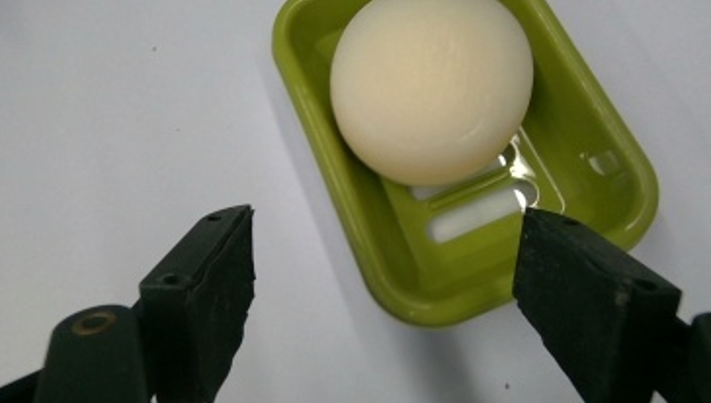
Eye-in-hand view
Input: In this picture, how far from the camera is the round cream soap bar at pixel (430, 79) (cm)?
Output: 13.0 centimetres.
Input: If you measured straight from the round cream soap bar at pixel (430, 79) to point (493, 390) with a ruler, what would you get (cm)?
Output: 10.9 centimetres.
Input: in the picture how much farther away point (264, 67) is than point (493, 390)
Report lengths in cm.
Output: 4.3 centimetres.
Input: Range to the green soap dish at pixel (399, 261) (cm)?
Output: 14.4 centimetres.
